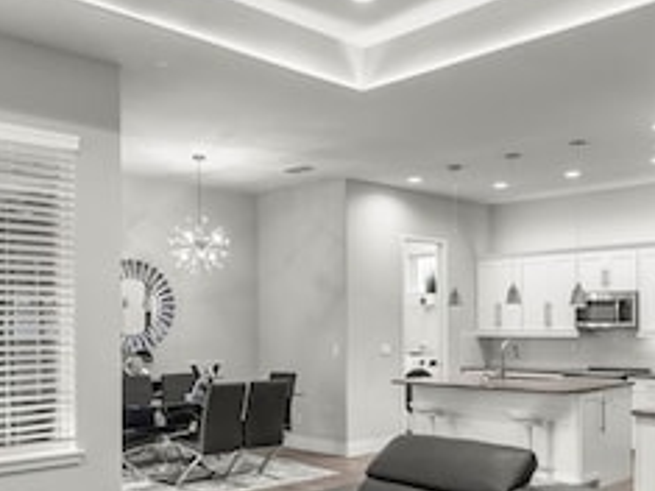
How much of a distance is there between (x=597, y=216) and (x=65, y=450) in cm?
689

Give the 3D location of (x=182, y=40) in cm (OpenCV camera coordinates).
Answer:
(-76, -109, 447)

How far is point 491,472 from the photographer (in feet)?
10.2

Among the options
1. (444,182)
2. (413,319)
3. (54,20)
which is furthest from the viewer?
(413,319)

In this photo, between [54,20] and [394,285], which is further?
[394,285]

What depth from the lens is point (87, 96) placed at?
4.79 metres

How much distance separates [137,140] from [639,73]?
13.6ft

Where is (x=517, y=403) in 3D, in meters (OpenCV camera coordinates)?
(1.60, 1.32, 6.30)

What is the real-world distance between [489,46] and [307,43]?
3.74ft

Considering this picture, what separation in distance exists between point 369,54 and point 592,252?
15.6ft

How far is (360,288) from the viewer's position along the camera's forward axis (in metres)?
8.42

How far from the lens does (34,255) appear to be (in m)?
4.52

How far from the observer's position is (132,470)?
295 inches

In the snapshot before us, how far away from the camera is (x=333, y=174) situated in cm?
828

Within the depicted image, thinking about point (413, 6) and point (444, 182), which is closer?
point (413, 6)

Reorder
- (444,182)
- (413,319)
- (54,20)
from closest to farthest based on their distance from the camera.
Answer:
(54,20)
(444,182)
(413,319)

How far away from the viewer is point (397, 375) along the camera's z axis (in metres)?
8.84

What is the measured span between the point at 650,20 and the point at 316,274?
5.20m

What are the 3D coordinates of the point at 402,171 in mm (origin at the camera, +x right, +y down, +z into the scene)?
(804, -726, 8082)

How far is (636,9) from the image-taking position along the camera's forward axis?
391cm

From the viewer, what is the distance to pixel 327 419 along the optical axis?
27.6ft

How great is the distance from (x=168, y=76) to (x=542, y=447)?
157 inches
